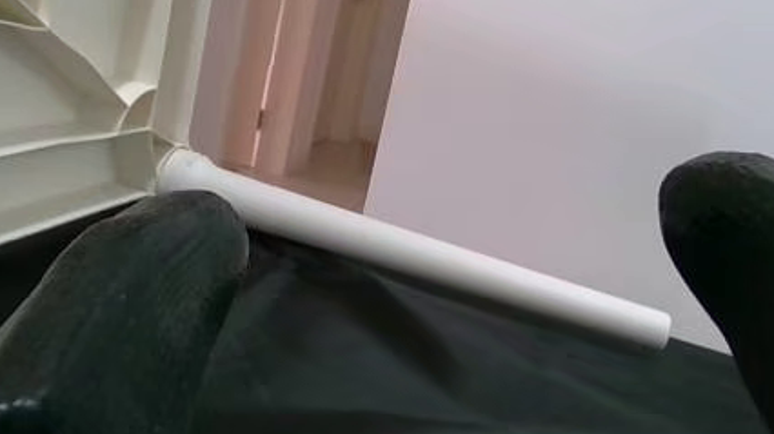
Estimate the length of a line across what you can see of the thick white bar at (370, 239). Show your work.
Real size ≈ 36.6 cm
Edges: (160, 167), (665, 340)
Apparent size = √((665 - 160)² + (340 - 167)²) = 534 px
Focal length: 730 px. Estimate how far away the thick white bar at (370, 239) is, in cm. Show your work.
Distance from the camera = focal length × real size / apparent size = 730 × 36.6 / 534 = 50.0 cm
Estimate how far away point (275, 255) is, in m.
0.562
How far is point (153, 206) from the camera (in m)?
0.090
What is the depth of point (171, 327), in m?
0.075
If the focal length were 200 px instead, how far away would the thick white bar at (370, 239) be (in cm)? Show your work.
Distance from the camera = focal length × real size / apparent size = 200 × 36.6 / 534 = 13.7 cm
